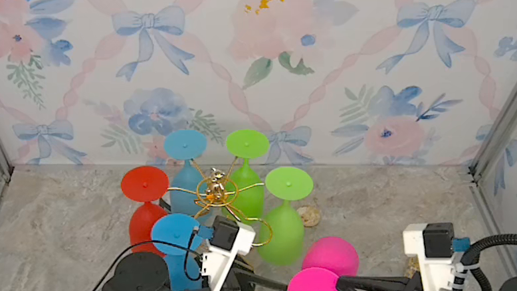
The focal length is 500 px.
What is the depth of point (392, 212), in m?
1.151
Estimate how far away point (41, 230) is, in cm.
111.6
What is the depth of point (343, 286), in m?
0.596
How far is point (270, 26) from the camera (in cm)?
98.6
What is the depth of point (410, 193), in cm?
119.0
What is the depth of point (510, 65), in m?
1.047
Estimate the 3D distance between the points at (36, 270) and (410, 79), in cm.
90.0
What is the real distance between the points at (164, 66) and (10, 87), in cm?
34.6
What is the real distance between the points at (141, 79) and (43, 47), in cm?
20.7
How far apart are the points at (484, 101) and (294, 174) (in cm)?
60.5
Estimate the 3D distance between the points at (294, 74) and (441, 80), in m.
0.321
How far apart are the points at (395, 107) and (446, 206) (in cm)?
26.6
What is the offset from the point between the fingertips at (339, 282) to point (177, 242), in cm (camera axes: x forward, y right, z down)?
-1.9, -19.5, -4.9
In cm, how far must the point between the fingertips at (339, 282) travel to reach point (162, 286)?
22.5
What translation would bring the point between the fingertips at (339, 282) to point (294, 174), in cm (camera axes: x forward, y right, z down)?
20.0, -2.2, -15.0
